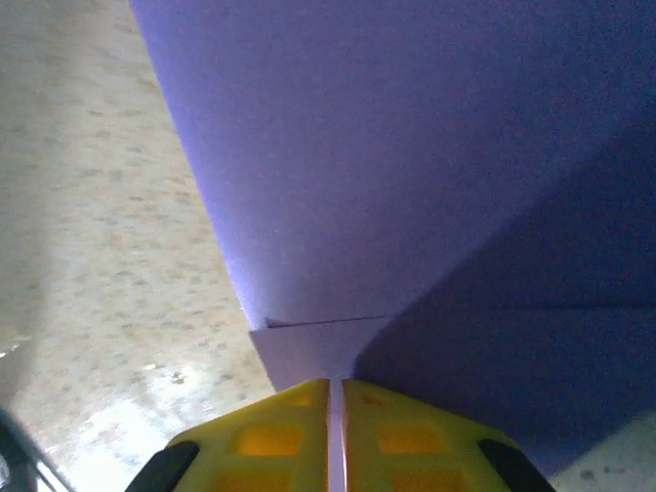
[request] Looking at this photo, what's the depth of the spot at pixel 268,69? I need it in millimeters.
[reply] 90
[request] Looking at this photo, what's the depth of the spot at pixel 5,382? I need it in millimeters.
[reply] 255
[request] Looking at this photo, what's the depth of the spot at pixel 354,295? I need it in millimeters.
[reply] 92
[request] Looking at this photo, what's the depth of the spot at pixel 335,227? I need it in millimeters.
[reply] 90
[request] Looking at this photo, what's the depth of the spot at pixel 287,434? I need it in millimeters.
[reply] 71
[request] Looking at this photo, what's the depth of the spot at pixel 535,137? I need it in millimeters.
[reply] 65
[request] How distant is the spot at pixel 287,434 from the spot at pixel 354,295? I need it in millimeters.
[reply] 33
[request] For this image, determine the depth of the spot at pixel 308,300. I need it in millimeters.
[reply] 100
